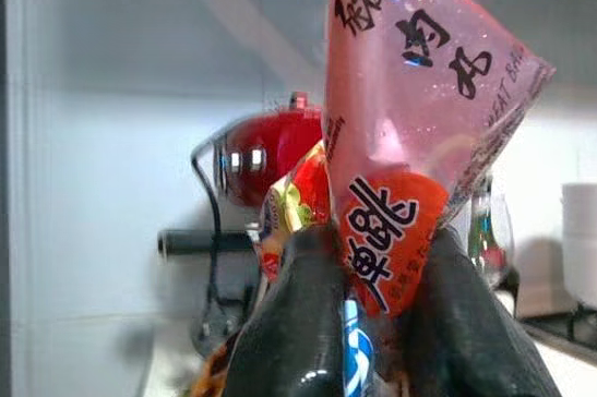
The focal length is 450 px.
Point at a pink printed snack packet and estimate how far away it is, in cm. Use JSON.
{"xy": [432, 84], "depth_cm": 6.3}
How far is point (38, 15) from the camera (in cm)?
49.4
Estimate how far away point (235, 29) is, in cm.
56.9
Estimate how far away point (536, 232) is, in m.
0.752
